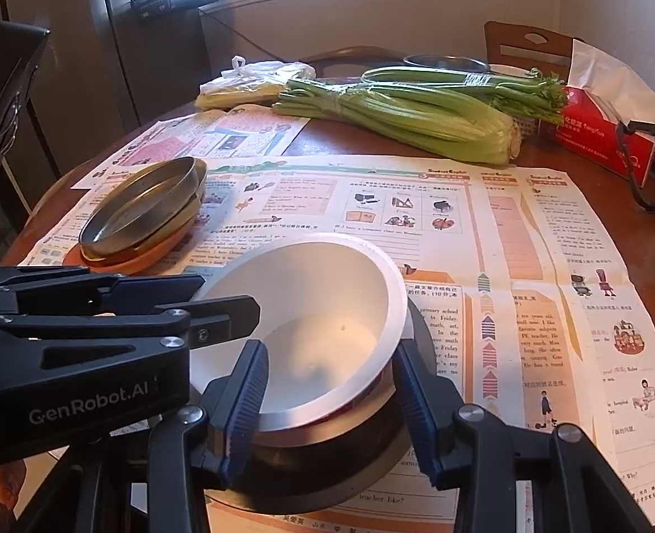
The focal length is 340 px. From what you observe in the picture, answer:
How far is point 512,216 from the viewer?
283mm

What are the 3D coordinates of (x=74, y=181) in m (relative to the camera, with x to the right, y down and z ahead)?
(-0.465, -0.154, 0.489)

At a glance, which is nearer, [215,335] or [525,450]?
[525,450]

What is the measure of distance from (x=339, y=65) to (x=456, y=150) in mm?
1118

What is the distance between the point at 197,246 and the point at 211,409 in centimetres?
23.6

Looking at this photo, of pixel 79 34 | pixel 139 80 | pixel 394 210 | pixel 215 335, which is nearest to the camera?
pixel 215 335

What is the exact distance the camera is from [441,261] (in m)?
0.249

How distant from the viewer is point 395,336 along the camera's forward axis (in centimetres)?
11.4

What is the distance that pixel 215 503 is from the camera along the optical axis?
0.466ft

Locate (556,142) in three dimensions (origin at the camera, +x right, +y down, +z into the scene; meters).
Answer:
(0.327, -0.177, 0.388)

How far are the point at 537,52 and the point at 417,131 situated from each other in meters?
1.036

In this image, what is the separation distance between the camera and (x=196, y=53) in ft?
3.773

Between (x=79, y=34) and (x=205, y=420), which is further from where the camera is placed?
(x=79, y=34)

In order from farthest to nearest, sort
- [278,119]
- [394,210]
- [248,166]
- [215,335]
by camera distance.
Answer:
1. [278,119]
2. [248,166]
3. [394,210]
4. [215,335]

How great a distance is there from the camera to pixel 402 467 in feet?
0.494

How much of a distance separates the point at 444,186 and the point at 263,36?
4.285 ft

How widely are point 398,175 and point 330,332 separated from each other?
236 millimetres

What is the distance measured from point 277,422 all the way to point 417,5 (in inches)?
57.65

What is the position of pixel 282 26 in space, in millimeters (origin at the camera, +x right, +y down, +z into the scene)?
(-188, -992, 1161)

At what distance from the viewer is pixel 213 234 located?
0.307 metres

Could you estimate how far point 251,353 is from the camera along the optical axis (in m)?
0.110

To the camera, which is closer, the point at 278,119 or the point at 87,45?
the point at 278,119

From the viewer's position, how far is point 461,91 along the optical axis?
406 millimetres
